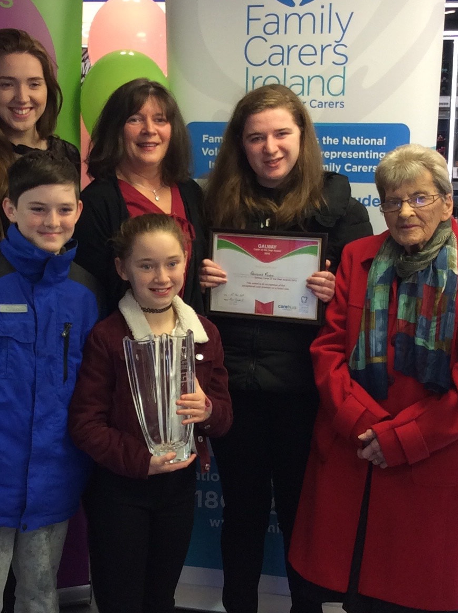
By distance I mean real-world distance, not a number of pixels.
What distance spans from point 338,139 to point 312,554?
1451 millimetres

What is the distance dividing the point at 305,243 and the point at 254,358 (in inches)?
15.1

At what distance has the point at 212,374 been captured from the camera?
3.00 meters

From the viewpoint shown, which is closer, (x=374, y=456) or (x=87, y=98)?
(x=374, y=456)

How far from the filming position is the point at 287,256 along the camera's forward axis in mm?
3207

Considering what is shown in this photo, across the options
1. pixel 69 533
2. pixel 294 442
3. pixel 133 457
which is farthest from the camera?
pixel 69 533

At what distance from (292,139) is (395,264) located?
544 mm

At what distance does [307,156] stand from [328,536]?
1.14m

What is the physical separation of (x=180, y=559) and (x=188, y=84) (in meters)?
1.70

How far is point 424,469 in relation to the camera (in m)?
2.91

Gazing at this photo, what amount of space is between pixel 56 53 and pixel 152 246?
116 cm

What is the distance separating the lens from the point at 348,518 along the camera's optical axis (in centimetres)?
303

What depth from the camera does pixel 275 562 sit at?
12.6 feet

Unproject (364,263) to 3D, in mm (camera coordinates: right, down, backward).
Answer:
(386, -122, -3047)

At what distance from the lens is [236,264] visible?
3.25 m

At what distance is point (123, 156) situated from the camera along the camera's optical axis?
3.23 metres

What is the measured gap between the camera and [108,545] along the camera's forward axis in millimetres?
2887

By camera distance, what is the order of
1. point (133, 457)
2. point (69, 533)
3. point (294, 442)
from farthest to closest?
1. point (69, 533)
2. point (294, 442)
3. point (133, 457)

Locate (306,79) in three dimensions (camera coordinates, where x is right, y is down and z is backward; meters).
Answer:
(0.27, -0.78, -3.69)

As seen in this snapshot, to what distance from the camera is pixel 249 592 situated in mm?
3433

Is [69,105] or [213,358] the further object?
[69,105]

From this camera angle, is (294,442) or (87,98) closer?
(294,442)

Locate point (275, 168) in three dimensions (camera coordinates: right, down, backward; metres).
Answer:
(0.14, -0.42, -3.23)
